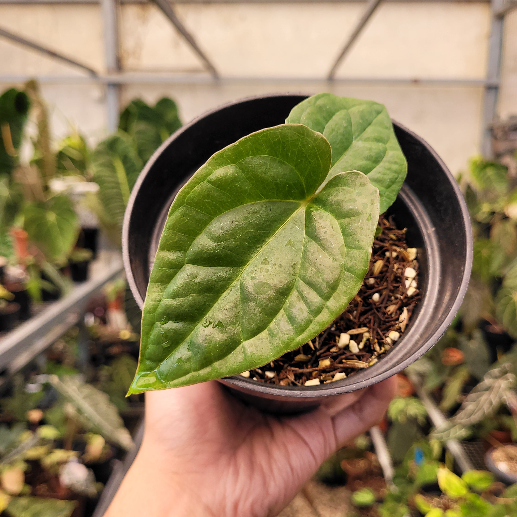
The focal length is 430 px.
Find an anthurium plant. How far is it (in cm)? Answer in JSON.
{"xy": [267, 242], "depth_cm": 16.1}
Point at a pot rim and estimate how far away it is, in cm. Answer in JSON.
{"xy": [323, 387], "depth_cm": 17.9}
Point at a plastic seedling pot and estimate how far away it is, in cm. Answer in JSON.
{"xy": [409, 210], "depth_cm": 21.9}
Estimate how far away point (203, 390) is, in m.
0.275
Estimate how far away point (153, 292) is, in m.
0.143
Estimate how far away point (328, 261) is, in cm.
15.5
